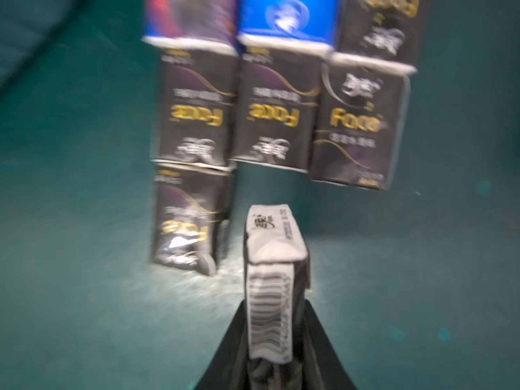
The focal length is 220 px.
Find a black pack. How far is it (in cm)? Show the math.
Pixel: (279, 87)
Opposite edges: (237, 103), (315, 114)
Apparent span = √((315 - 237)² + (114 - 103)²) = 79 px
Real span ≈ 4.8 cm
Depth = focal length · real span / apparent span = 220 · 4.8 / 79 = 13.4 cm
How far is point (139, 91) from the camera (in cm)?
15.9
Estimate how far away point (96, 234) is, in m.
0.171
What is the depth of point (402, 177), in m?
0.152
